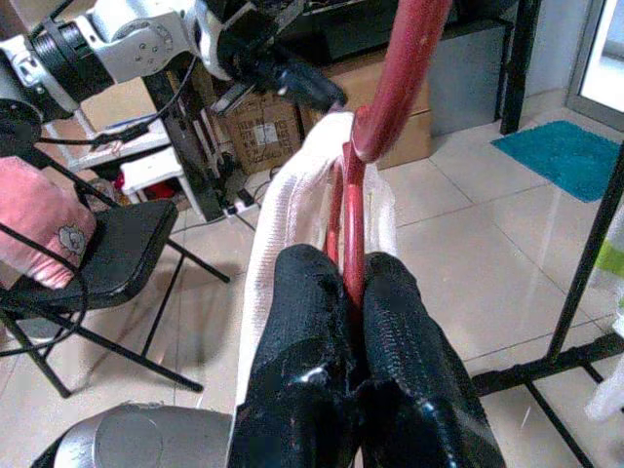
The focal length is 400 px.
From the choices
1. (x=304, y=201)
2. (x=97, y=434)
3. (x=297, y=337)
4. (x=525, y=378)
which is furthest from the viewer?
(x=525, y=378)

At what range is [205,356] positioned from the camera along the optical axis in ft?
3.54

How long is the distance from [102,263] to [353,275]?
38.98 inches

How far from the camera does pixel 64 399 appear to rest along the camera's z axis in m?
1.09

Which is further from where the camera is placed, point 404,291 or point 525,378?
point 525,378

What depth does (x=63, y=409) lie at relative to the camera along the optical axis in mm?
1057

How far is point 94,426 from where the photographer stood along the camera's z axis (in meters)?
0.28

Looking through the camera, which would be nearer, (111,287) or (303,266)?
(303,266)

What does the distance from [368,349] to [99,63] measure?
32.6 cm

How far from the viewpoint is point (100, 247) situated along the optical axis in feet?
3.21

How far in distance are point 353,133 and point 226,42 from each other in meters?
0.26

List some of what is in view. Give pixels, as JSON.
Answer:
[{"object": "red hanger", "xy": [395, 78]}]

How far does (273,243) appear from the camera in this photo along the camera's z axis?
0.12 m

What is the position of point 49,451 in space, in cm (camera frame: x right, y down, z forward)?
(-18.3, 15.9, 28.1)

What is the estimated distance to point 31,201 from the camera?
0.88 metres

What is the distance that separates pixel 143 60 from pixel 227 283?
1033 millimetres

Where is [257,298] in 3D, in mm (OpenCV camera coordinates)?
(-15, 21, 117)

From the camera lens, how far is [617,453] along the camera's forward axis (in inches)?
30.17
